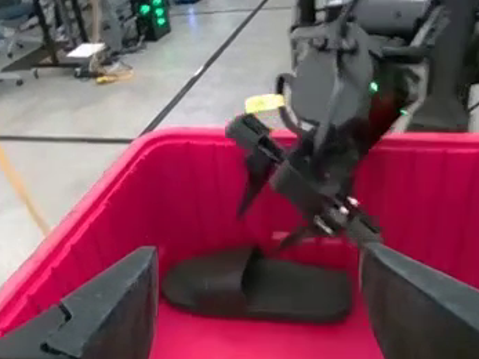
claw tip to the black slide distance (centimeters) = 43.8
